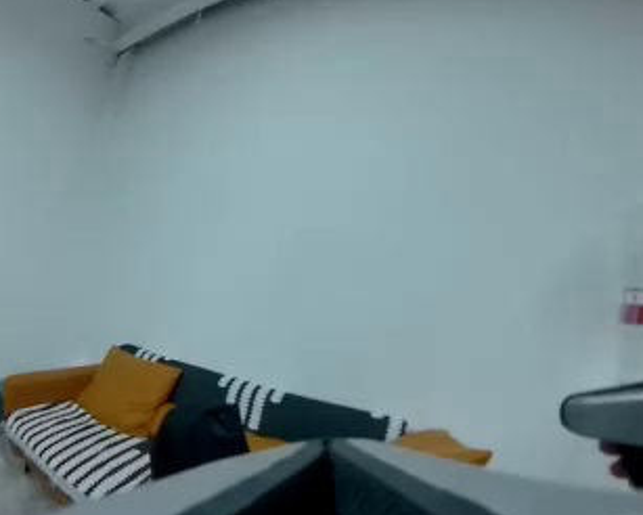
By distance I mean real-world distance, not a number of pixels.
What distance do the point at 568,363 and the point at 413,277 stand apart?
76.0 cm

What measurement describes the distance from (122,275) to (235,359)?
1128 millimetres

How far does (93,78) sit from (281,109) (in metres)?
2.103

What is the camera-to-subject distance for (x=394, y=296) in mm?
1375

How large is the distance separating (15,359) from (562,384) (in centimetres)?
355.2

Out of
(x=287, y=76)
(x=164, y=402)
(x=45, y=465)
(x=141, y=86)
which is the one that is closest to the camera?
(x=45, y=465)

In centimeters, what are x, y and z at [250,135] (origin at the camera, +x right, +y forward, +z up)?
(-41.8, 181.9, 73.8)

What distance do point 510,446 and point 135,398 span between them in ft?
6.137

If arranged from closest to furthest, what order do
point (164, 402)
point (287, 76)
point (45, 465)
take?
point (45, 465) < point (164, 402) < point (287, 76)

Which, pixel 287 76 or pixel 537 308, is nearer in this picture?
pixel 537 308

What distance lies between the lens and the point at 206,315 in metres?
1.693

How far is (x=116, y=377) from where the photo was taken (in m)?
1.572

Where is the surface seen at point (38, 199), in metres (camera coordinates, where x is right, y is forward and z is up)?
(-2.278, 2.041, 0.529)

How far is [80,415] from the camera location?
4.500ft

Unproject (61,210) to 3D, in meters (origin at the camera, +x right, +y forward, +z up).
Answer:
(-2.206, 2.241, 0.457)

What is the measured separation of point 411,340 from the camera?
1317mm

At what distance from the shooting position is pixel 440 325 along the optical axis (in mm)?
1287

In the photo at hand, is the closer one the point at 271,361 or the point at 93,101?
the point at 271,361

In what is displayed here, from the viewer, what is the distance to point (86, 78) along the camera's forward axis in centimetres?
230.2

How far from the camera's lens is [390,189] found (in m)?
1.470

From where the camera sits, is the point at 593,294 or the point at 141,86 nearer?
the point at 593,294

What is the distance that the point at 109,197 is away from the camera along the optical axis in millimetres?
2224

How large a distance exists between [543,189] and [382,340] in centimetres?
98.4
